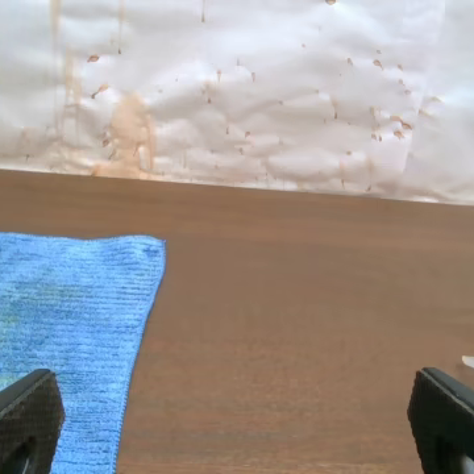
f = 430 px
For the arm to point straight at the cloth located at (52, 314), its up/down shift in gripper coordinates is 5.5 inches down.
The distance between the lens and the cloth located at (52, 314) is 13.9 inches.
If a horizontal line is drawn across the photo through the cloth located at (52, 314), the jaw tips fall below it.
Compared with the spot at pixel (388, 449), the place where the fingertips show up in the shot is higher.
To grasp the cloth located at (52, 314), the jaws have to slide left.
